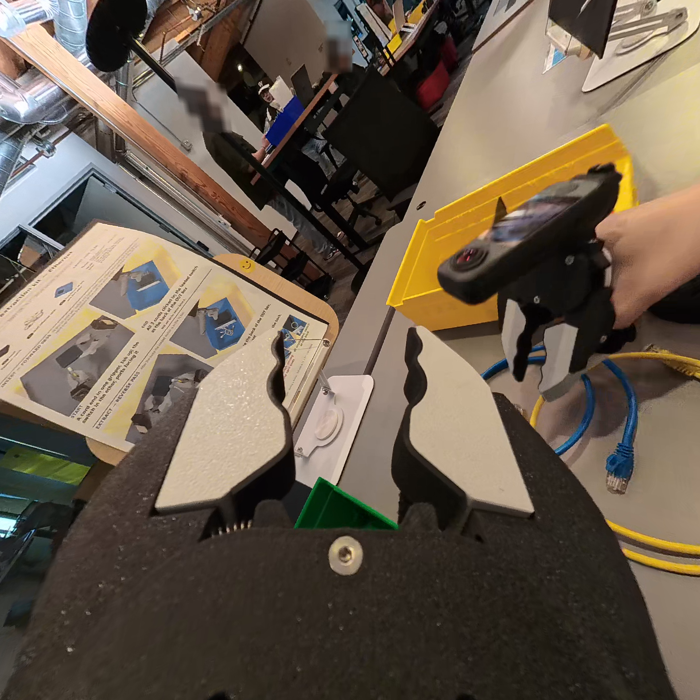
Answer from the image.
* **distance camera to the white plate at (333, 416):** 23 in
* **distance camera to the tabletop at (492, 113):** 36 in
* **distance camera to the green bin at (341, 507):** 15 in
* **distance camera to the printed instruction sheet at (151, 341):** 16 in
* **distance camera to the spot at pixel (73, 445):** 160 in
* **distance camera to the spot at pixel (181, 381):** 16 in
